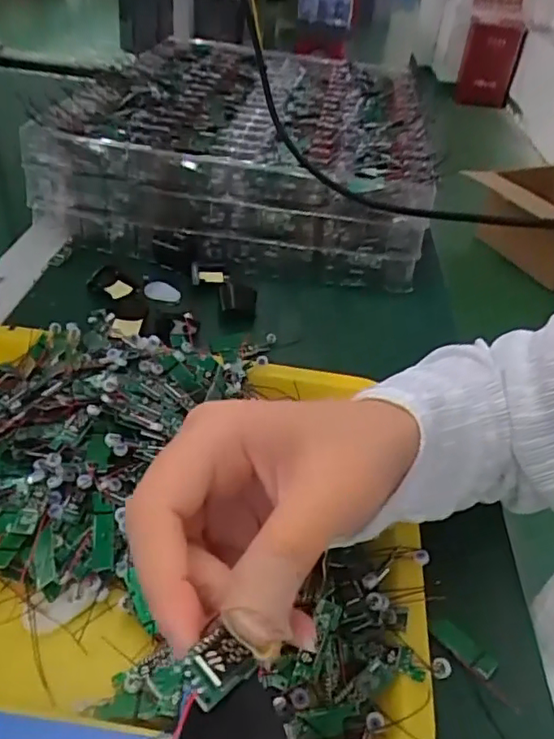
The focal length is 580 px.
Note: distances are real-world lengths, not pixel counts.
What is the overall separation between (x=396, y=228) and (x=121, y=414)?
0.335m

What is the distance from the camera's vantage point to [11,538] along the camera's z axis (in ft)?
1.011

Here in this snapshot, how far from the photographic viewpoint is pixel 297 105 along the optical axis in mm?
756

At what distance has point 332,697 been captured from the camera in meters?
0.263

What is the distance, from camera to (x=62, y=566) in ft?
1.001

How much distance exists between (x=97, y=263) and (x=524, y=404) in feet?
1.364

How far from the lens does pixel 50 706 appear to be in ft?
0.853

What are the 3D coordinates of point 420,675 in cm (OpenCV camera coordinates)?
(6.4, 13.7, 25.9)

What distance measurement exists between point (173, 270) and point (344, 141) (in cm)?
23.2

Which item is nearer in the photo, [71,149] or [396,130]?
[71,149]

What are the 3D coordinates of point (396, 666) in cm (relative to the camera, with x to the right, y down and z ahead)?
(5.5, 13.6, 26.4)

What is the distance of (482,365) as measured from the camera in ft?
1.103

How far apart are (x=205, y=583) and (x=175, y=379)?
223 mm

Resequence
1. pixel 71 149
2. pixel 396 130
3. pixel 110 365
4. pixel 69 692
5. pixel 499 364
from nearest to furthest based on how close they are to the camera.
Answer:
pixel 69 692, pixel 499 364, pixel 110 365, pixel 71 149, pixel 396 130

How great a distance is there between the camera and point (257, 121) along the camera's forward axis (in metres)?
0.665

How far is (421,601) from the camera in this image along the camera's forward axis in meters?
0.284

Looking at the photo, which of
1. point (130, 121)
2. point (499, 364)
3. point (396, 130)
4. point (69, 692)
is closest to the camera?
point (69, 692)

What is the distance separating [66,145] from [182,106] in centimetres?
18.7

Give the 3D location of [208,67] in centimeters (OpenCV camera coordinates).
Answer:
(-9.8, -43.0, 82.2)

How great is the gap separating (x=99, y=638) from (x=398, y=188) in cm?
45.0

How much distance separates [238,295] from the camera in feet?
1.716

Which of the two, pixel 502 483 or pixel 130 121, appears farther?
pixel 130 121

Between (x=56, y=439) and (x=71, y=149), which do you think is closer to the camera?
(x=56, y=439)
